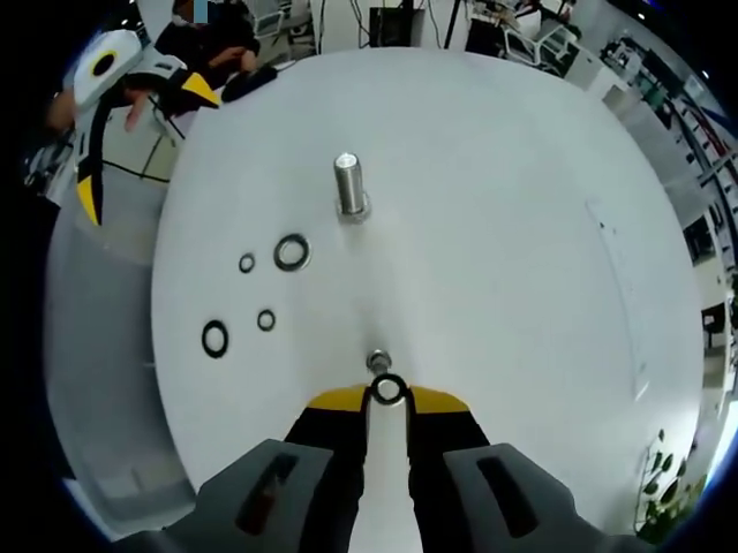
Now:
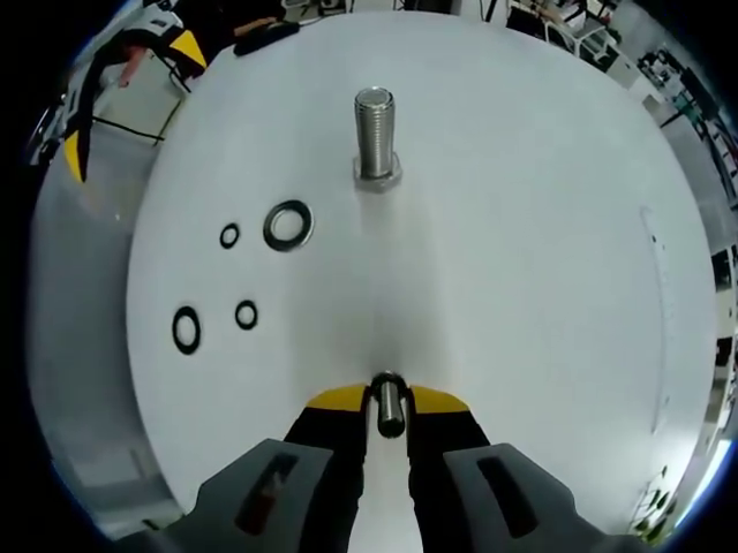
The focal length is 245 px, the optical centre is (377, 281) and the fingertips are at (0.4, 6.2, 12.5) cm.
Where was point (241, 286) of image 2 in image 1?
[260, 300]
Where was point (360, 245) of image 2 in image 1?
[346, 264]
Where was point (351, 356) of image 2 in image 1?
[350, 359]
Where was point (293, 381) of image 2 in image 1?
[303, 379]
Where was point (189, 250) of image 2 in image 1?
[212, 276]
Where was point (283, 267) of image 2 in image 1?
[291, 283]
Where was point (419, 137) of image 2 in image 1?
[389, 166]
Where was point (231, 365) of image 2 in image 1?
[254, 362]
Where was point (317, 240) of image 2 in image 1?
[315, 262]
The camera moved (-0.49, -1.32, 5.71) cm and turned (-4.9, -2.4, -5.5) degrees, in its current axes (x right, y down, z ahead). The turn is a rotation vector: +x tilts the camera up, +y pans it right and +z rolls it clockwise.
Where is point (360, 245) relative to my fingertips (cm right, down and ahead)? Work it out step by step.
Same point in image 1: (346, 264)
Lens distortion: small
With the camera's turn undone = (346, 264) rotated by (4.9, 2.4, 5.5) degrees = (359, 240)
Parallax in y = 240 - 245 = -5 px, too small to triangulate
Estimated depth: about 14.8 cm
Right of the camera = (x - centre x) * depth / focal length = (360 - 377) * 14.8 / 245 = -1.0 cm
Down from the camera = (y - centre y) * depth / focal length = (245 - 281) * 14.8 / 245 = -2.2 cm
Offset = (right, down, depth) - fingertips = (-1.0, -2.2, 14.8) - (0.4, 6.2, 12.5) = (-1.4, -8.4, 2.3) cm
Between the fingers? no
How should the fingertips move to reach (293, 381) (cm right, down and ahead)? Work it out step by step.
Same point in image 1: (303, 379)
Lens distortion: too large to triangulate
Estimated depth: about 13.4 cm
Right of the camera: about -5.1 cm
Down from the camera: about 6.1 cm
Offset = (right, down, depth) - fingertips = (-5.1, 6.1, 13.4) - (0.4, 6.2, 12.5) = (-5.5, -0.1, 0.9) cm
Between the fingers? no
